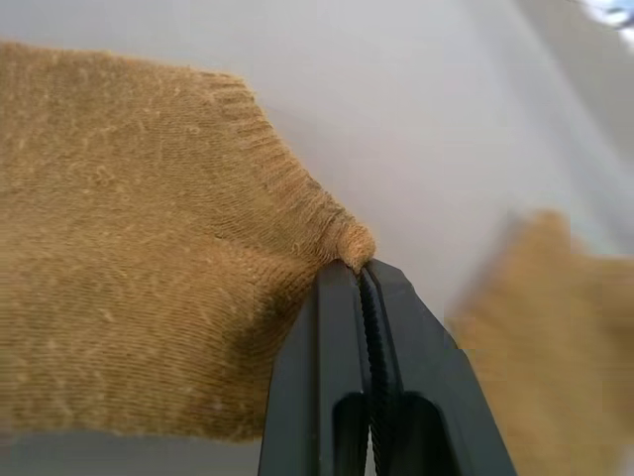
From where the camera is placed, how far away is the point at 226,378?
77 millimetres

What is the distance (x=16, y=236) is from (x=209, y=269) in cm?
3.7

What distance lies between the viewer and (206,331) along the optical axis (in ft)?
0.26

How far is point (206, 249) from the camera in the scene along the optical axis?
0.298 ft

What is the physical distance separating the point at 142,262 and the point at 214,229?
0.066 ft

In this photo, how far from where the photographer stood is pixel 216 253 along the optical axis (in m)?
0.09

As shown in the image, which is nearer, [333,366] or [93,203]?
[333,366]

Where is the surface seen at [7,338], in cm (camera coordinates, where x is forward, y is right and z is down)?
(6.5, -5.2, 1.7)

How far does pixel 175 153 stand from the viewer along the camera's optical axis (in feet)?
0.32

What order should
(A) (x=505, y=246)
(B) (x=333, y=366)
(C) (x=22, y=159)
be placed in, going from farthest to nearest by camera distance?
1. (A) (x=505, y=246)
2. (C) (x=22, y=159)
3. (B) (x=333, y=366)

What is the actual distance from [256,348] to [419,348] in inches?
1.44

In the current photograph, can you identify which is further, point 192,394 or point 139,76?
point 139,76

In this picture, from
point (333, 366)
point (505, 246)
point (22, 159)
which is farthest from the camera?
point (505, 246)

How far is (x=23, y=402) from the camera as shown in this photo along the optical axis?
6.2 cm

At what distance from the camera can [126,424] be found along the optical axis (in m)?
0.07

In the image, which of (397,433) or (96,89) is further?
(96,89)

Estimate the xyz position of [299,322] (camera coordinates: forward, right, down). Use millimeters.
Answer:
(69, -3, 15)

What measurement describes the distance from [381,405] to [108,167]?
0.255 feet

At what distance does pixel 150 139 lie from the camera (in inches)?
3.77

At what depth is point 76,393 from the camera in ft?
0.21

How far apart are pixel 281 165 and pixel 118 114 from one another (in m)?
0.04

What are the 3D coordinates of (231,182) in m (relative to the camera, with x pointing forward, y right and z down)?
(0.101, -0.022, -0.015)

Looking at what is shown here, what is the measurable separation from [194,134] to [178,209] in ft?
0.07
